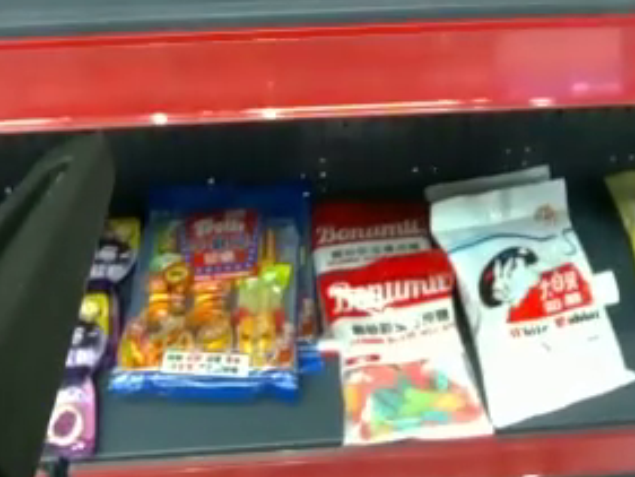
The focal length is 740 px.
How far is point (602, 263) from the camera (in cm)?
74.2
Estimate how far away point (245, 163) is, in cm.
76.8
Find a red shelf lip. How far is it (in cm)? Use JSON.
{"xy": [385, 68], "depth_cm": 32.6}
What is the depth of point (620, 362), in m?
0.65
